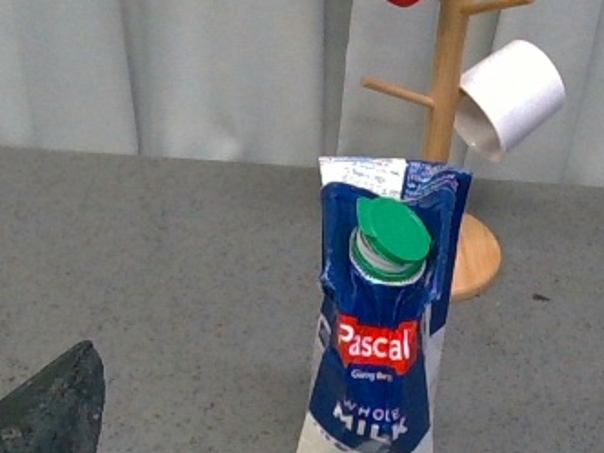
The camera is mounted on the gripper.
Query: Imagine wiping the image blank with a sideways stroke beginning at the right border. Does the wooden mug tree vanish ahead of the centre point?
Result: yes
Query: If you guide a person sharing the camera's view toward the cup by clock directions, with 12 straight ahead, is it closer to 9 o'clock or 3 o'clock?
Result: 3 o'clock
